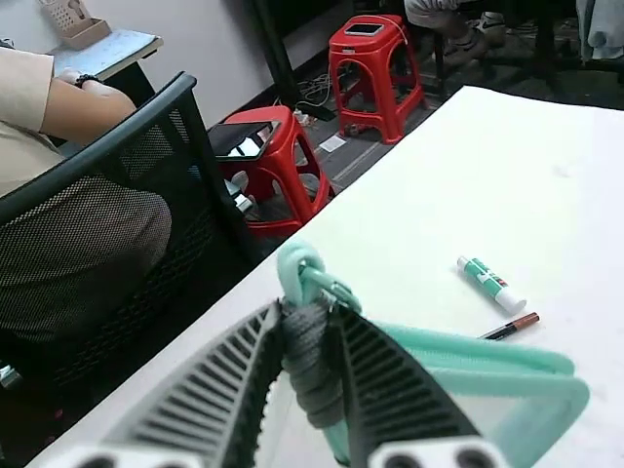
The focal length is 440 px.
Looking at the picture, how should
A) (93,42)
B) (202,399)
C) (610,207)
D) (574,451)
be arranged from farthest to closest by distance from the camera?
(93,42) → (610,207) → (574,451) → (202,399)

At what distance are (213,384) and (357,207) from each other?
0.552 m

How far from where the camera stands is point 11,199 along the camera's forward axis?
21.84 inches

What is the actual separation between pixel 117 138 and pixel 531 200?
21.79 inches

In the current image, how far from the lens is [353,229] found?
601 millimetres

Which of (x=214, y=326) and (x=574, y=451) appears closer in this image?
(x=574, y=451)

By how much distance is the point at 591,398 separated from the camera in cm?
36.5

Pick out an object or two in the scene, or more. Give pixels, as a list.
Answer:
- pale wall [195, 39]
- mint pouch [458, 352]
- grey floor [356, 151]
- black mesh chair [107, 223]

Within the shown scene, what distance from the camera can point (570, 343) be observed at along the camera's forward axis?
1.305ft

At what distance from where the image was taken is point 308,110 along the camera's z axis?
2423mm

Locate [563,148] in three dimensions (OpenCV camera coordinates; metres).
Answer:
(0.320, -0.117, 0.565)

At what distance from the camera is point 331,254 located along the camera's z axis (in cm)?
58.3

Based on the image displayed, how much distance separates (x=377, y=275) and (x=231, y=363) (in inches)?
17.30

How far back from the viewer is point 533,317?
1.390 feet

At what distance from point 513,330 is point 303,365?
0.357 m

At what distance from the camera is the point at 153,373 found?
0.554m

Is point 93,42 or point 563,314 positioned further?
point 93,42

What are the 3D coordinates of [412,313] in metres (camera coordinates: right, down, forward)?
(0.109, 0.079, 0.478)
